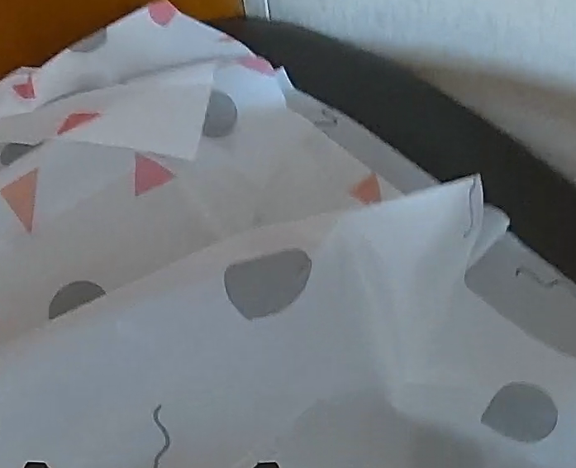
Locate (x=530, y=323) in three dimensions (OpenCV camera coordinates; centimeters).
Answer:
(12.4, 3.7, 23.3)

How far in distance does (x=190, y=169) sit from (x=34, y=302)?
114 millimetres

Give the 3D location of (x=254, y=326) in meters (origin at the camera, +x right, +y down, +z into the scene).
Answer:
(-0.012, 0.033, 0.178)

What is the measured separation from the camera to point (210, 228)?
26.4 cm

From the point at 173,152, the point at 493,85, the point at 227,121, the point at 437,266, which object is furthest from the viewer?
the point at 493,85

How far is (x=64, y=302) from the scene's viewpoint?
23.5cm

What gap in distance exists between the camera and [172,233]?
0.26m

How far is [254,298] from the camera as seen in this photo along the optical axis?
0.18 m

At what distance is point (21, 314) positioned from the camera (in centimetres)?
23.0

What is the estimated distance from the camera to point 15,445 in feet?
0.56

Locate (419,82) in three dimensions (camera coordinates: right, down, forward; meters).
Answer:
(0.103, -0.115, 0.366)

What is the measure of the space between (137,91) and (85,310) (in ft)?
0.55

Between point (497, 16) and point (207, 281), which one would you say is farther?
point (497, 16)

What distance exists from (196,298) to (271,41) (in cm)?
29.6

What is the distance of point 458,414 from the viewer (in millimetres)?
179

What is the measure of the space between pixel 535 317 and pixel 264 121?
0.19 meters

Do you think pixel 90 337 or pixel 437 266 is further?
pixel 437 266

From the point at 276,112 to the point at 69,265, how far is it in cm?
16.1

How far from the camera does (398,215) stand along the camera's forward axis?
18.7 cm

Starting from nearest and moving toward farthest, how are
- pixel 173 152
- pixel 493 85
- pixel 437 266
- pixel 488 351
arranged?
pixel 437 266, pixel 488 351, pixel 173 152, pixel 493 85

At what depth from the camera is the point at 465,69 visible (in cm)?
35.4

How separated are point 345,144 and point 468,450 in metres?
0.19

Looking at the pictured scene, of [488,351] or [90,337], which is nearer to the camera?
[90,337]
